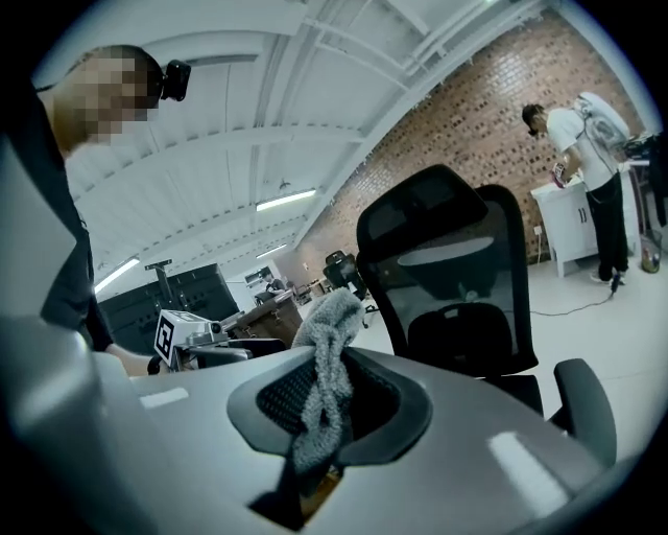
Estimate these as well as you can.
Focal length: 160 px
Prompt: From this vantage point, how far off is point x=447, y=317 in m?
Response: 0.40

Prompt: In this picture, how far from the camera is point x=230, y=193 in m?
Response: 2.17

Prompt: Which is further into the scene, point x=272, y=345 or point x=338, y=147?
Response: point x=338, y=147

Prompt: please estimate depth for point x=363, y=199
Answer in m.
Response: 2.91

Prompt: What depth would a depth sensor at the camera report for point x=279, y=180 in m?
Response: 2.56

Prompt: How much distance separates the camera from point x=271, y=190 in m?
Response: 2.73

